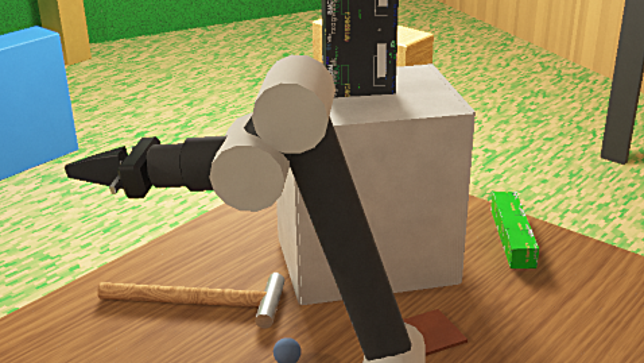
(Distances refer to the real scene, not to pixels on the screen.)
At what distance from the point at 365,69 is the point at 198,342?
47.1cm

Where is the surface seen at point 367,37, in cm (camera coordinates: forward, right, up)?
(127.8, 6.6, 21.0)

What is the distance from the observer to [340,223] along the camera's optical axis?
3.086 feet

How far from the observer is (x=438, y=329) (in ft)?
4.193

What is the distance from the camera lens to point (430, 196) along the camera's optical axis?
1.307 metres

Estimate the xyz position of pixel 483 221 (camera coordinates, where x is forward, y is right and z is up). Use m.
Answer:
(1.571, 0.294, -0.073)

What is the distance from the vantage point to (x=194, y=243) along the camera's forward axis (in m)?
1.520

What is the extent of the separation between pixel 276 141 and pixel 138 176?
15.3cm

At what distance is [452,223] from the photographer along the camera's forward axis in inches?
52.65

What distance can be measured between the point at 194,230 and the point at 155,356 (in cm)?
35.4

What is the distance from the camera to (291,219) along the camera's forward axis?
4.361 ft

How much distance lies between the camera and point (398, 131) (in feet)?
4.089

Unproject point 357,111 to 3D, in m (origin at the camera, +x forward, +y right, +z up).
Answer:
(1.268, 0.052, 0.102)

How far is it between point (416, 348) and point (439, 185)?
0.328 m

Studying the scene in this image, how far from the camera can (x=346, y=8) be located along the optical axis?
4.116ft

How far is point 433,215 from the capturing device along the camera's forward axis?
132.3 cm
